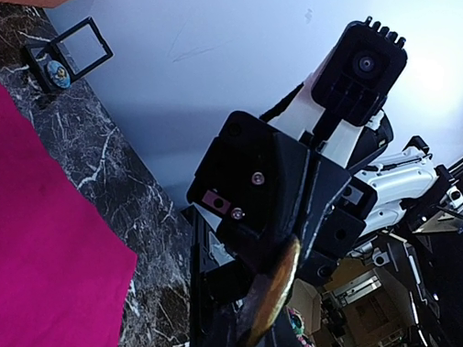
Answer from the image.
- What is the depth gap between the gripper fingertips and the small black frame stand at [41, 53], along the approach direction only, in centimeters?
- 30.9 centimeters
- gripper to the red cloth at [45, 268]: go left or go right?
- left
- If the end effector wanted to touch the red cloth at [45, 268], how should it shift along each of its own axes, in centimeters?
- left by 16.3 centimeters, then down by 8.4 centimeters, then forward by 8.6 centimeters
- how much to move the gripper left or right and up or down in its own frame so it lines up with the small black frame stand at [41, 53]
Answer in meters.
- left by 0.277 meters, then up by 0.064 meters
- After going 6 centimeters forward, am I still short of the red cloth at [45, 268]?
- yes
